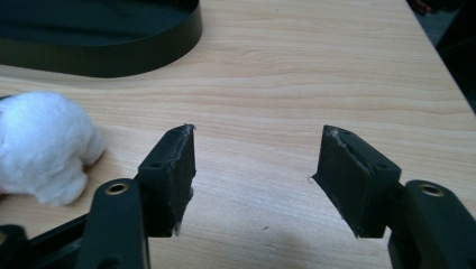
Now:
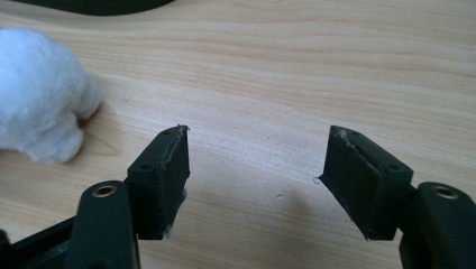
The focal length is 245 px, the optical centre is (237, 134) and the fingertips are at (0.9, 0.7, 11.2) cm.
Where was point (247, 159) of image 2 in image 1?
[235, 196]
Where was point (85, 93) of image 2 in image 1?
[91, 141]
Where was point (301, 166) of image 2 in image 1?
[285, 200]
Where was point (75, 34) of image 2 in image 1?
[86, 93]
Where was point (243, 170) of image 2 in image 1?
[231, 206]
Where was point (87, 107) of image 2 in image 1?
[91, 153]
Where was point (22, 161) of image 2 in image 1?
[29, 205]
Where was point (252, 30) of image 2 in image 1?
[238, 83]
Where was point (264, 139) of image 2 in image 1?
[250, 176]
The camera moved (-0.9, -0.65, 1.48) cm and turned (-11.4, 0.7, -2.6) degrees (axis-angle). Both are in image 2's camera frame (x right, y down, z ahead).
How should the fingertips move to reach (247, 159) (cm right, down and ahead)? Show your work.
Match in image 1: (235, 196)
Lens distortion: small
With the camera's turn undone = (235, 196) rotated by (11.4, -0.7, 2.6) degrees = (230, 146)
Parallax in x = 230 - 247 = -17 px
Pixels from centre = 230 - 237 = -7 px
Depth = (focal length * move right - pixels from centre * move ahead) / parallax = (245 * (-0.9) - (-7) * 1.48) / (-17) = (-220.5 - (-10.36)) / (-17) = -210.14 / (-17) = 12.4 cm
Right of the camera = (x - centre x) * depth / focal length = (247 - 237) * 12.4 / 245 = 0.5 cm
Down from the camera = (y - centre y) * depth / focal length = (159 - 134) * 12.4 / 245 = 1.3 cm
From the fingertips = (right, down, depth) - fingertips = (0.5, 1.3, 12.4) - (0.9, 0.7, 11.2) = (-0.4, 0.6, 1.2) cm
Would closing now pinch that exact spot? maybe
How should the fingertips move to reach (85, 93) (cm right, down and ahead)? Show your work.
Match in image 1: (91, 141)
Lens distortion: small
With the camera's turn undone = (91, 141) rotated by (11.4, -0.7, 2.6) degrees = (85, 85)
Parallax in y = 85 - 93 = -8 px, too small to triangulate
Depth ≈ 11.9 cm
Right of the camera = (x - centre x) * depth / focal length = (85 - 237) * 11.9 / 245 = -7.4 cm
Down from the camera = (y - centre y) * depth / focal length = (93 - 134) * 11.9 / 245 = -2.0 cm
From the fingertips = (right, down, depth) - fingertips = (-7.4, -2.0, 11.9) - (0.9, 0.7, 11.2) = (-8.3, -2.7, 0.7) cm
Would closing now pinch that exact spot? no
